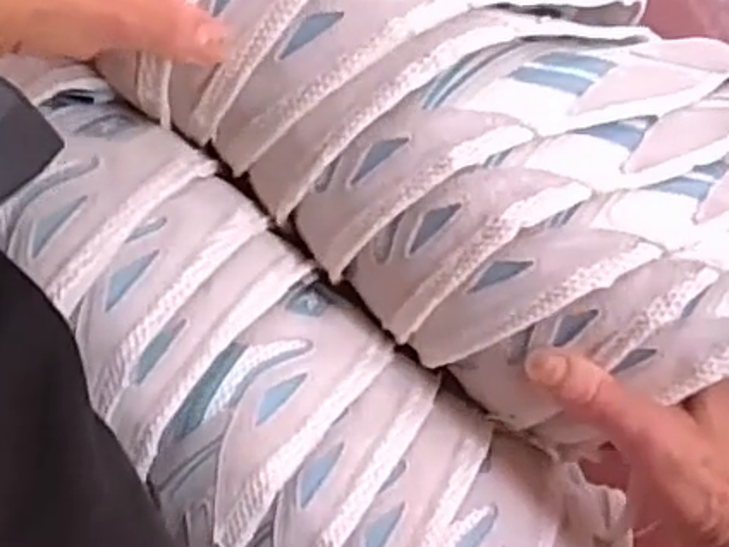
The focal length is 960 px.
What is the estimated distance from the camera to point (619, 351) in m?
0.39

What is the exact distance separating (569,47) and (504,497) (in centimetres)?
20.2

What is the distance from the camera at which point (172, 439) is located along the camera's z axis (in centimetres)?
40.5

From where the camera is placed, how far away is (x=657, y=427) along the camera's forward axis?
1.221 feet

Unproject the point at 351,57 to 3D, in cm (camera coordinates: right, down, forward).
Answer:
(-0.5, -8.4, 37.3)

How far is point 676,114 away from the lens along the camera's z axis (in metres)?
0.42

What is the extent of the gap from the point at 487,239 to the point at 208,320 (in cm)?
11.8

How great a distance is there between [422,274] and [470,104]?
7.2 cm

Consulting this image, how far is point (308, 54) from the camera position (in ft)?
1.23

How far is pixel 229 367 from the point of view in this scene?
40.4cm

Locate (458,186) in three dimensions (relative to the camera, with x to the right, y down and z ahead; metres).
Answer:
(0.038, -0.035, 0.381)

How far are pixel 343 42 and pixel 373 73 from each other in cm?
1.7

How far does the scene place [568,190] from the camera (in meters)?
0.38

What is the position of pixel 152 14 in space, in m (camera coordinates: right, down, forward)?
(-0.074, -0.091, 0.337)

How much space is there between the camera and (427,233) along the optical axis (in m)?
0.39

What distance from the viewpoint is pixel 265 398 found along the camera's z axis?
15.60 inches
